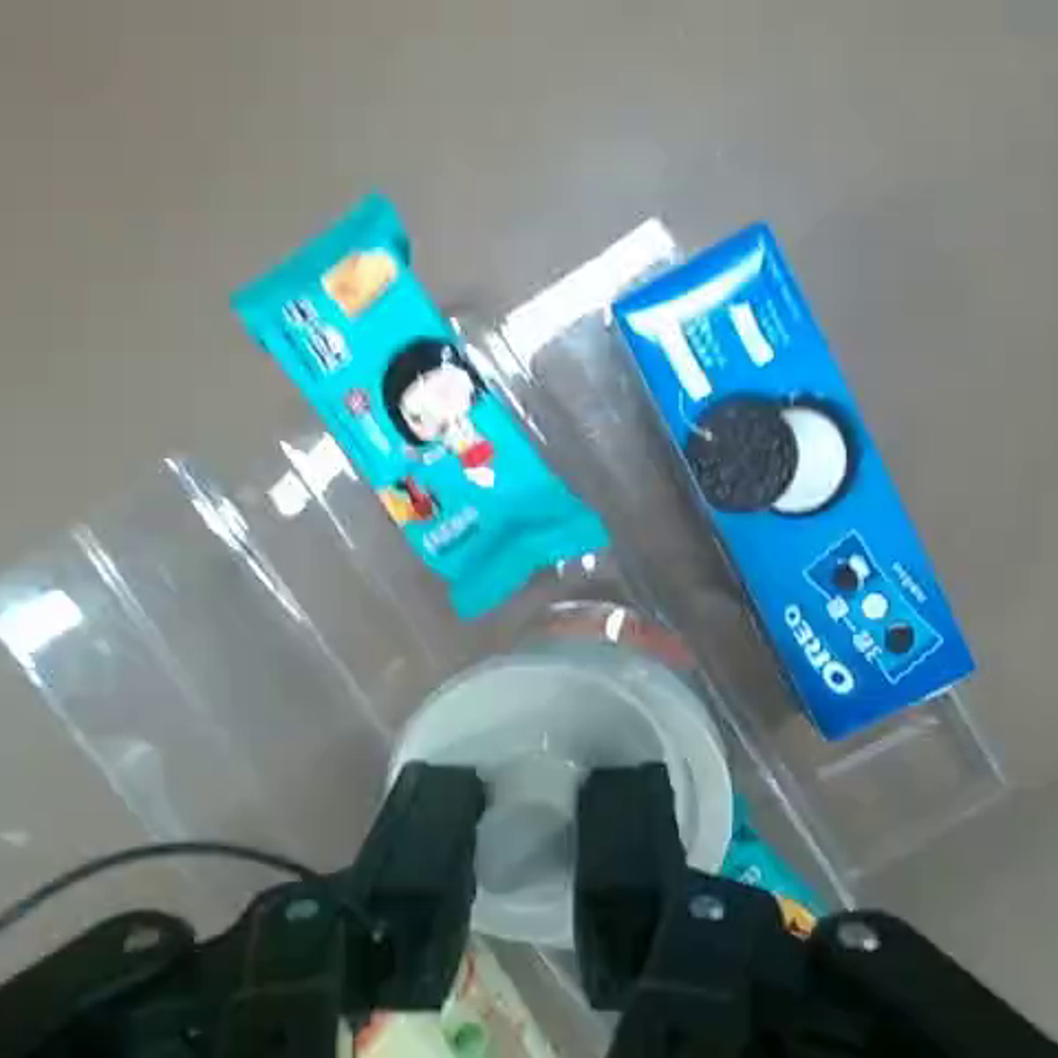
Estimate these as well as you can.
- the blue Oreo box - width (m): 0.061
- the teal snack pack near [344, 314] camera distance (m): 0.247
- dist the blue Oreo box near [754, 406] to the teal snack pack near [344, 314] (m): 0.136
